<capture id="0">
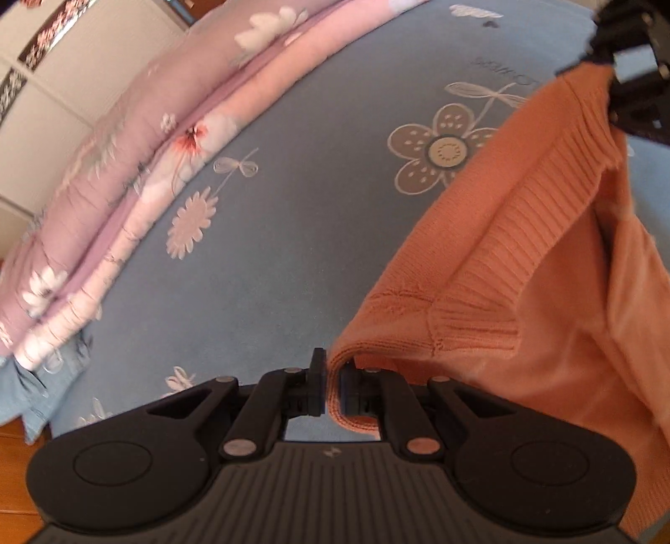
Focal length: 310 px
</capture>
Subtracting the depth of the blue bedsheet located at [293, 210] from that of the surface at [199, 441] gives -0.38 metres.
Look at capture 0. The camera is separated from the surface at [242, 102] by 0.53 metres.
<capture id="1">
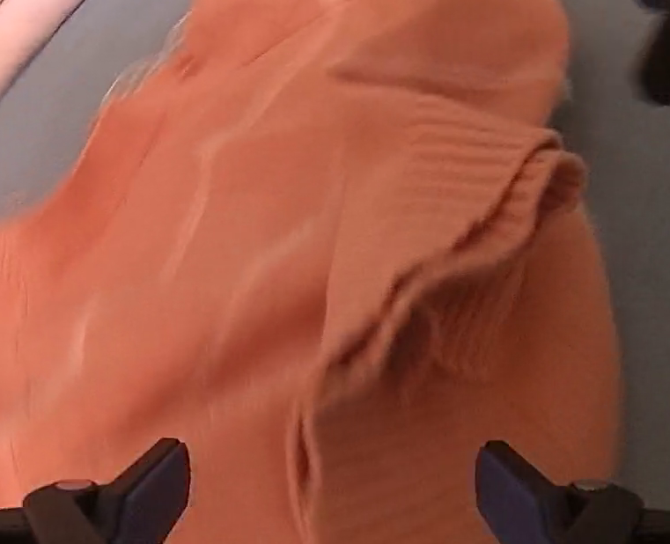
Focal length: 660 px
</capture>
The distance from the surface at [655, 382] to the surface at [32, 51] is 0.80 metres.
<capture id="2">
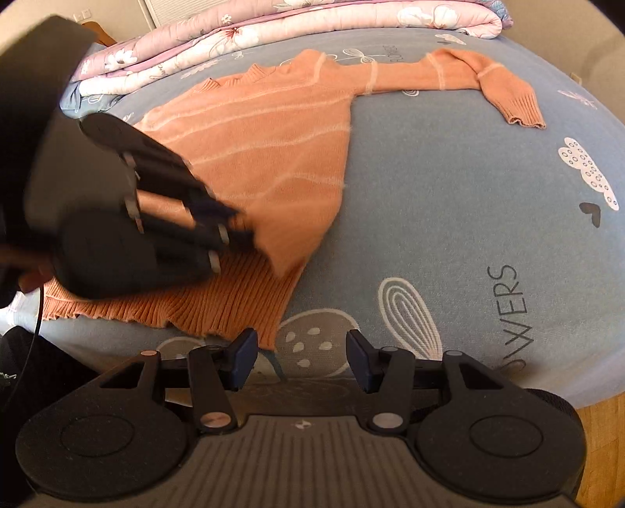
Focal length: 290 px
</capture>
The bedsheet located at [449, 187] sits 0.26 metres from the camera.
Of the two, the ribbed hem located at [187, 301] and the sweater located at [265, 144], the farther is the sweater.
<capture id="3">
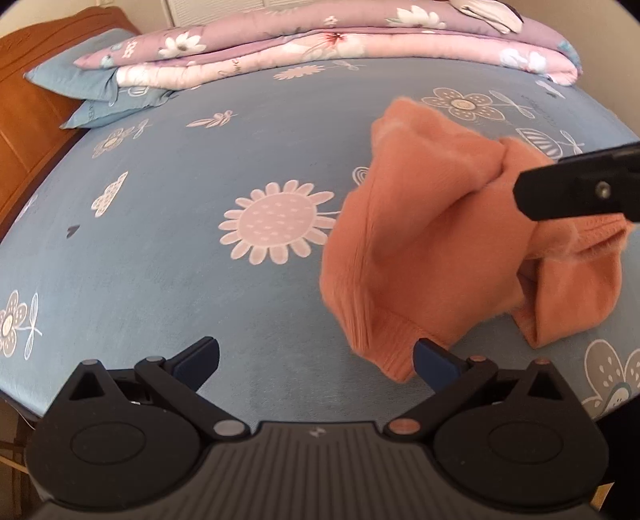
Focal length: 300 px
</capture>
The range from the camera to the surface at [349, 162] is 0.41 metres.
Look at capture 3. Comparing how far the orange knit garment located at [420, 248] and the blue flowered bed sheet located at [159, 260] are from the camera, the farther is the blue flowered bed sheet.
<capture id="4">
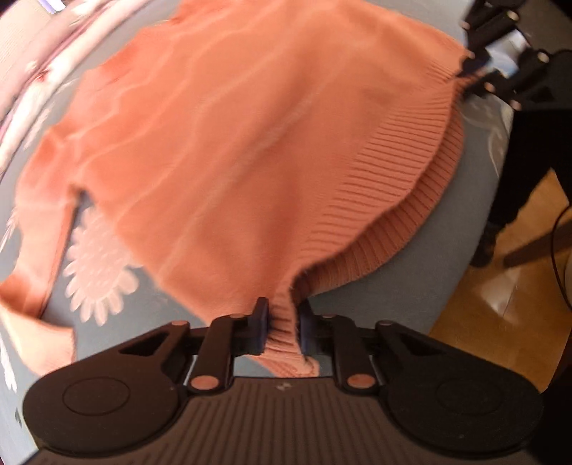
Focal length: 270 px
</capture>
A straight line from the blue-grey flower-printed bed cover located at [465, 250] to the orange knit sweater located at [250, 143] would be 0.19 metres long.
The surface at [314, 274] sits 0.15 metres from the camera.
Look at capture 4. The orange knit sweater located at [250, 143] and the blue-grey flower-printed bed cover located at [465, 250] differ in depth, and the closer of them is the blue-grey flower-printed bed cover.
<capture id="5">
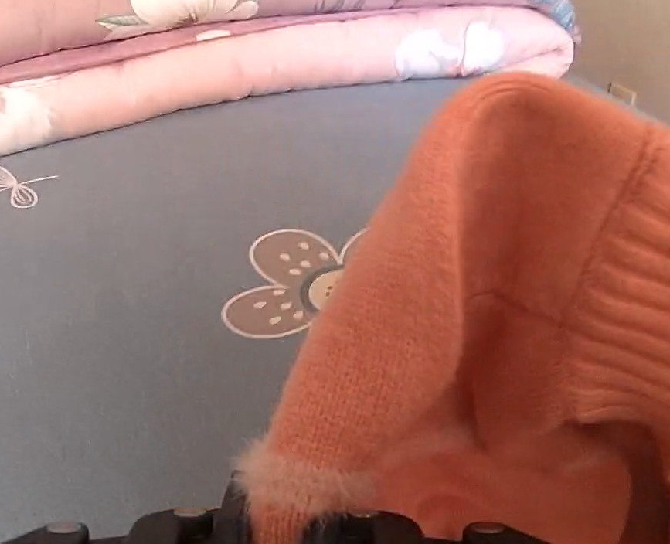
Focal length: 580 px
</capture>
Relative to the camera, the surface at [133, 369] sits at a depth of 0.35 metres.
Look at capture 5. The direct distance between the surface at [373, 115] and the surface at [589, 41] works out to 1.19 metres.
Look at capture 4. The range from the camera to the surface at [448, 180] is 0.16 metres.
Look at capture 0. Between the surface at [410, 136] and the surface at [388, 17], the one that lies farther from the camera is the surface at [388, 17].
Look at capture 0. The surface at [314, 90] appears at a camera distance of 0.52 metres.
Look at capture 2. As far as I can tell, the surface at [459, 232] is 0.23 metres from the camera.
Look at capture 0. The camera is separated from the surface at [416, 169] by 0.37 metres.
